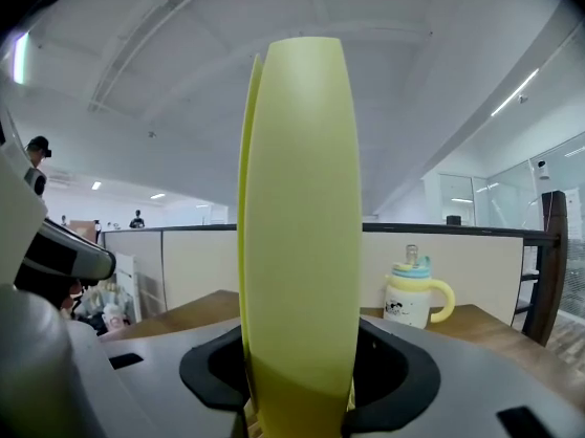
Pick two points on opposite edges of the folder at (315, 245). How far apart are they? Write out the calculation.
Physical size ≈ 5.3 cm
Edge pixels: (238, 245), (361, 245)
Size in pixels = 361 − 238 = 123 px
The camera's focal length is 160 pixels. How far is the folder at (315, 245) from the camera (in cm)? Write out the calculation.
Depth = focal length × physical size / size in pixels = 160 × 5.3 / 123 = 6.9 cm
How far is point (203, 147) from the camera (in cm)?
336.3
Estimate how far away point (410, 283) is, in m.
0.330
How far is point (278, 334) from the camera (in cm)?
6.3
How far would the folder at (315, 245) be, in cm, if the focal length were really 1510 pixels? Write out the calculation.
Depth = focal length × physical size / size in pixels = 1510 × 5.3 / 123 = 65.1 cm
